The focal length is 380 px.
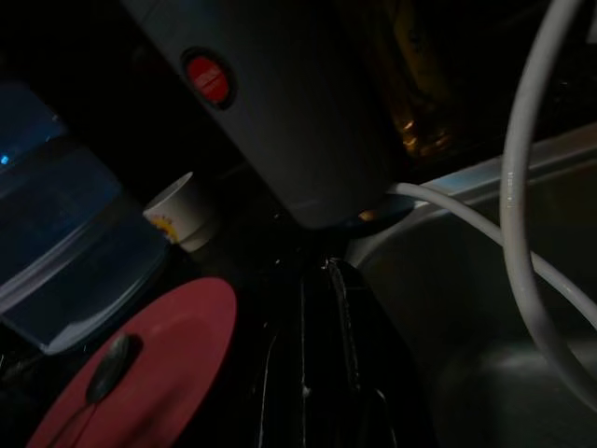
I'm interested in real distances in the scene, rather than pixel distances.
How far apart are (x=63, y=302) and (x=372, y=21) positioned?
503 millimetres

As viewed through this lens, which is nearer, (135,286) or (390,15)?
(390,15)

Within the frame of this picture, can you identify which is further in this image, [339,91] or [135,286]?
[135,286]

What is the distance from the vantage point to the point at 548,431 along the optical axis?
30.5 centimetres

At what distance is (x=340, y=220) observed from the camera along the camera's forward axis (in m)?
0.343

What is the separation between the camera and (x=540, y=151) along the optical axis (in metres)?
0.278

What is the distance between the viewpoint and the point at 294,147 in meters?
0.309

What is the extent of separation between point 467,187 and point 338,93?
12.8cm

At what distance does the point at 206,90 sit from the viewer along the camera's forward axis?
0.296m

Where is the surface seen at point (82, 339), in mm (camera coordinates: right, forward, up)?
(-281, 488, -166)

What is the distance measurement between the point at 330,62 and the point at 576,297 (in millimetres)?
242

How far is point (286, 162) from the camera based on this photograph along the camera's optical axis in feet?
1.048

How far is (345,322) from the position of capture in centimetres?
7.4

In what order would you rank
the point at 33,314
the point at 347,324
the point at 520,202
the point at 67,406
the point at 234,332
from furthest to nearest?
the point at 33,314
the point at 67,406
the point at 234,332
the point at 520,202
the point at 347,324

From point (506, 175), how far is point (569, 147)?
136mm

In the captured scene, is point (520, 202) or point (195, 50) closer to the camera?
point (520, 202)

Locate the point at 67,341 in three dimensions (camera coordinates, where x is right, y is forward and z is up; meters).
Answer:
(-0.303, 0.492, -0.170)

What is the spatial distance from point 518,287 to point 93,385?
35.8cm

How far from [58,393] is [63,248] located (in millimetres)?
166

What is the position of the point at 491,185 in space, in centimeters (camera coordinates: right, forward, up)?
(15.3, 29.6, 2.2)

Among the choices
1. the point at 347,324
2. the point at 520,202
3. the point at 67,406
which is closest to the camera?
the point at 347,324

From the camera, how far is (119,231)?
50.9 centimetres

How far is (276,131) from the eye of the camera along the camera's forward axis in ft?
0.996
